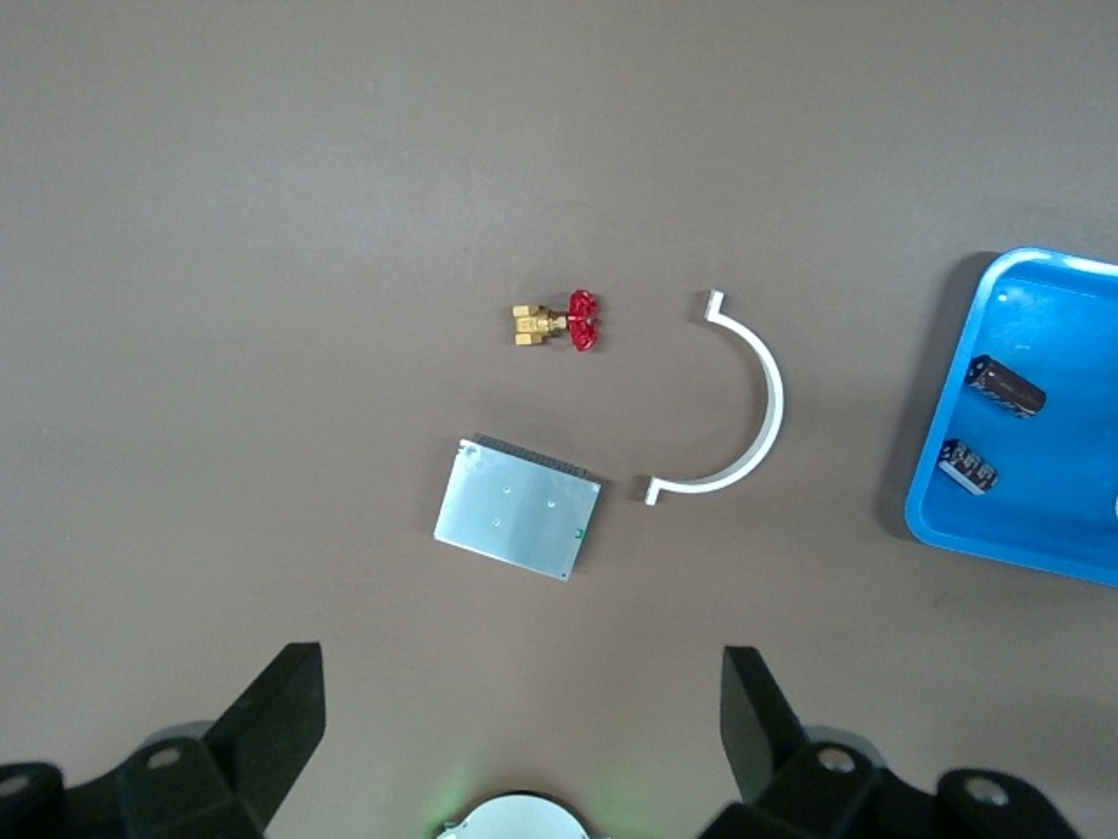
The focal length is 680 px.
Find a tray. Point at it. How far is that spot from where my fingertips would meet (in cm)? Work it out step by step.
Where the fingertips would meet: pixel (522, 683), depth ≈ 16.4 cm
Tray: pixel (1042, 318), depth ≈ 58.3 cm
Forward = object depth - fingertip depth = 58.3 - 16.4 = 41.9 cm
Right of the fingertips ≈ 42.5 cm
Down from the fingertips ≈ -15.6 cm
Distance = √(forward² + right² + down²) = √(41.9² + 42.5² + (-15.6)²) = 61.7 cm
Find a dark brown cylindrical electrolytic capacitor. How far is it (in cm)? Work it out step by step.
Pixel: (987, 374)
Edge pixels: (969, 364), (1040, 409)
Size in pixels = √((1040 - 969)² + (409 - 364)²) = 84 px
Physical size ≈ 6.8 cm
Distance from the camera = focal length · physical size / size in pixels = 680 · 6.8 / 84 = 55.0 cm
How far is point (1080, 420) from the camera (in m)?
0.598
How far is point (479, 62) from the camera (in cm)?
56.9
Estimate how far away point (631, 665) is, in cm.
67.2
